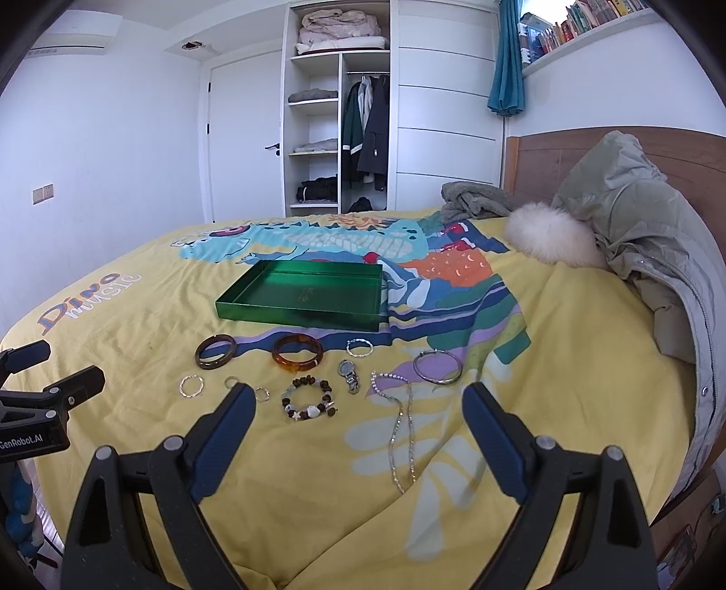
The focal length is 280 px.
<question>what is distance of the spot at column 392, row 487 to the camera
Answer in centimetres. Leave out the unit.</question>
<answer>22.0</answer>
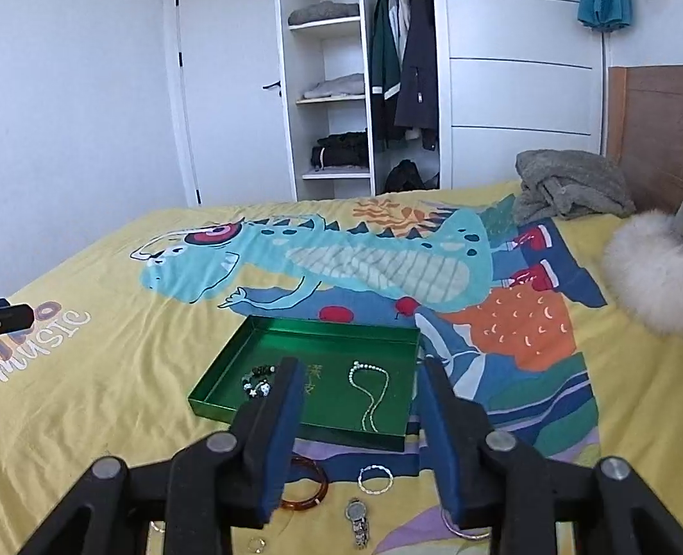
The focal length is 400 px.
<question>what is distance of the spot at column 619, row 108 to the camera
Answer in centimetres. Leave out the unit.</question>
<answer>105.1</answer>
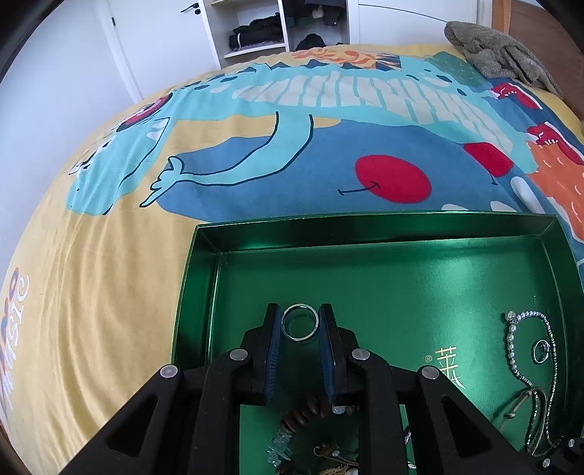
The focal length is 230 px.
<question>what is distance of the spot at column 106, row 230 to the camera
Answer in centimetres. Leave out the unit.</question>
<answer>19.8</answer>
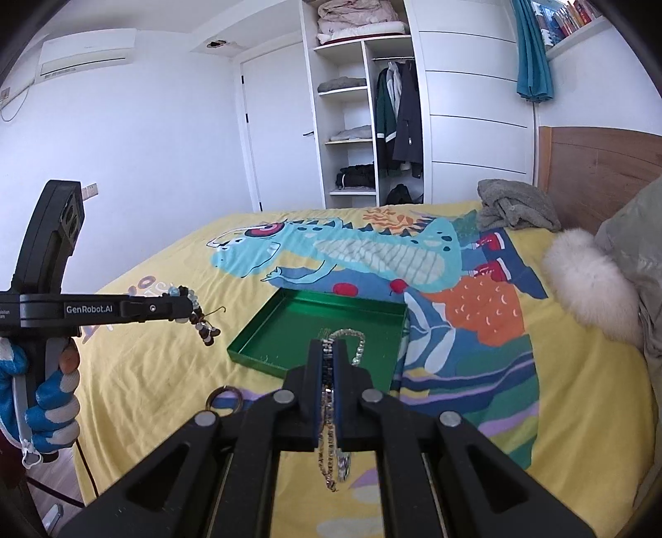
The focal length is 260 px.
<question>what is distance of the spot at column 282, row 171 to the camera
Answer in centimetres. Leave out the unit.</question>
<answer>239.1</answer>
